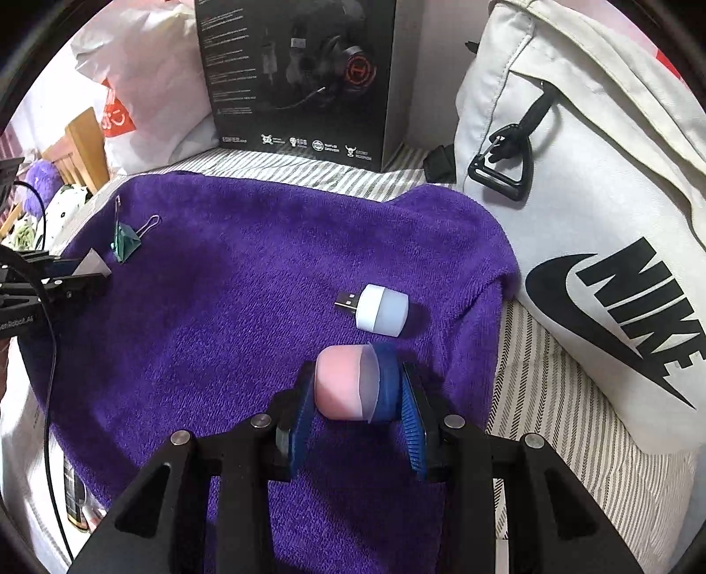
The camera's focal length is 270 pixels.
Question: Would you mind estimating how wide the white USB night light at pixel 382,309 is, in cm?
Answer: 2 centimeters.

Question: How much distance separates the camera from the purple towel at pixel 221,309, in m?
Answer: 0.15 meters.

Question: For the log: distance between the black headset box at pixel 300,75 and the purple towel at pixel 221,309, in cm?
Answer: 20 centimeters.

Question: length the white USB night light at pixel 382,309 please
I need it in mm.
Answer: 37 millimeters.

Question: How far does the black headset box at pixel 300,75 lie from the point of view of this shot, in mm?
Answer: 171 millimeters.

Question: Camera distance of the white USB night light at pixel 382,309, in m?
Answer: 0.13 meters.

